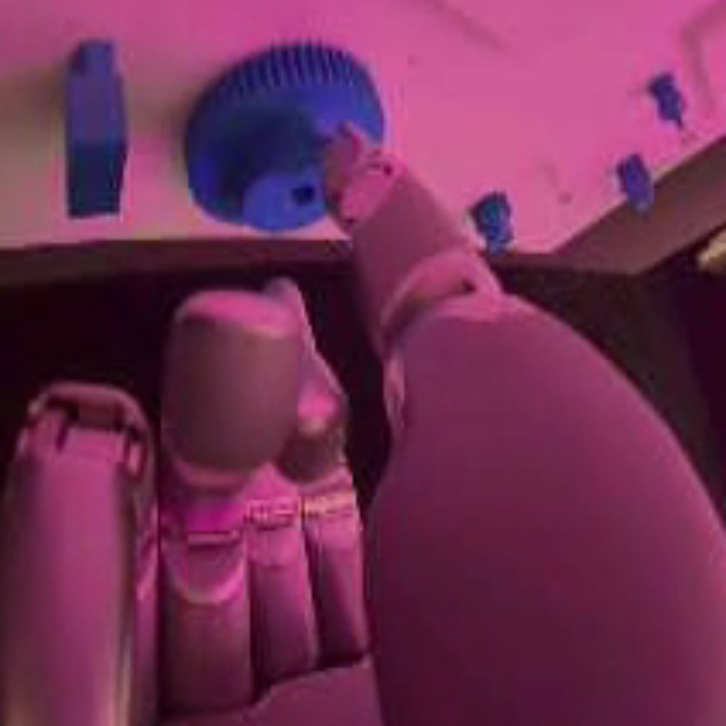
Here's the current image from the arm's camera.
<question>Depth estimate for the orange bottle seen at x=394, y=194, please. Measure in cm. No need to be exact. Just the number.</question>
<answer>not in view</answer>
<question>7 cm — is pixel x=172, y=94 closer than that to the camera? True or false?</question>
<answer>false</answer>
